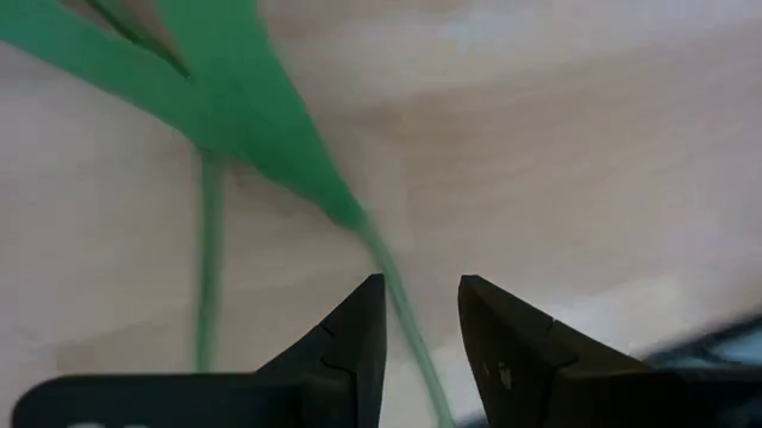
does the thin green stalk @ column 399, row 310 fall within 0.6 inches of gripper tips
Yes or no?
no
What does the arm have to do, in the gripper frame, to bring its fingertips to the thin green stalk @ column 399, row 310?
left 0.2 inches, then down 1.0 inches, then forward 0.9 inches
